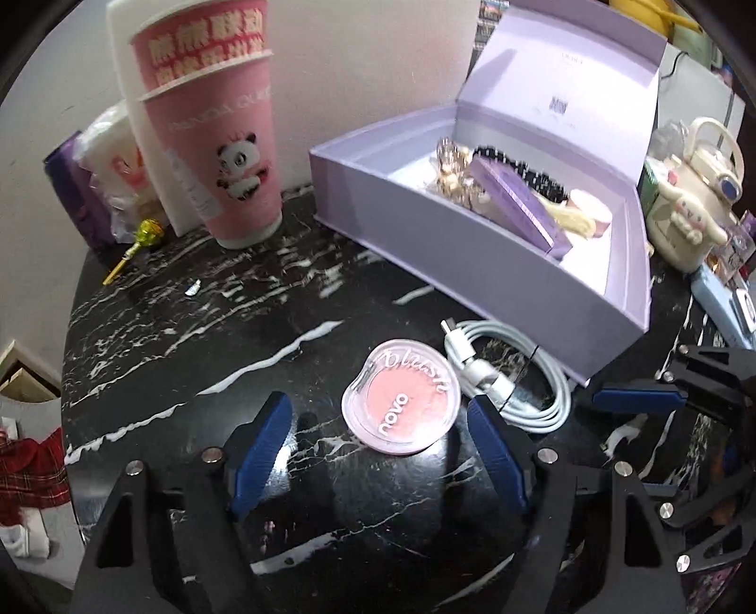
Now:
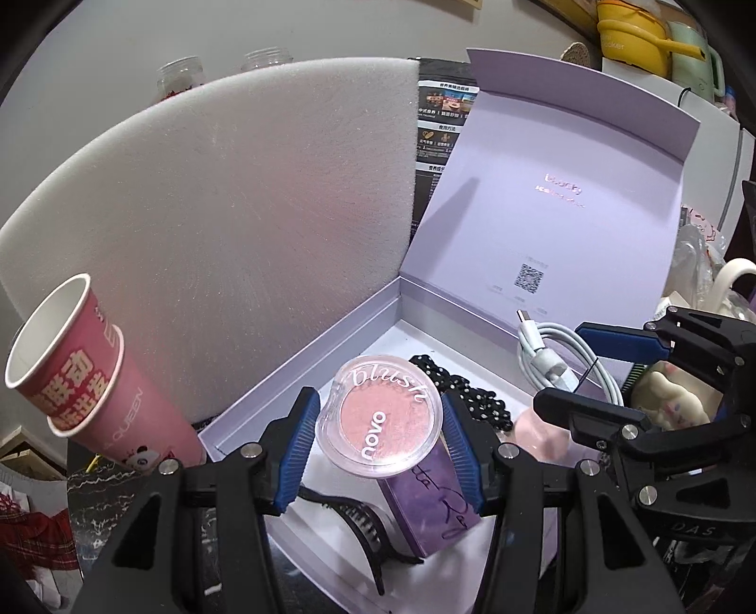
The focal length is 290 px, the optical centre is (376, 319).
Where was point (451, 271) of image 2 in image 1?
[499, 99]
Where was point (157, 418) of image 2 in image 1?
[268, 125]
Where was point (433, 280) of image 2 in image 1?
[486, 104]
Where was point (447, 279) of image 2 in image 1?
[497, 103]
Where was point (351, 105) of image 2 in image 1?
out of view
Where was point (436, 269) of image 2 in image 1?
[487, 98]
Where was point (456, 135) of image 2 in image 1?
[494, 28]
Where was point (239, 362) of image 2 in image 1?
[334, 127]
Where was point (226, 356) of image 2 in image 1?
[326, 116]
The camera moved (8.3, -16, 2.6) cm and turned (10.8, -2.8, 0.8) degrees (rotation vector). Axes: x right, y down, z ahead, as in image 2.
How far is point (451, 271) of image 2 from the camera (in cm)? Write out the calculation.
Match in image 1: (499, 99)
Lens distortion: too large to triangulate
Depth ≈ 24.2 cm
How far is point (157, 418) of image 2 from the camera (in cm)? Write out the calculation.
Match in image 1: (268, 125)
Lens distortion: too large to triangulate
Depth ≈ 14.5 cm
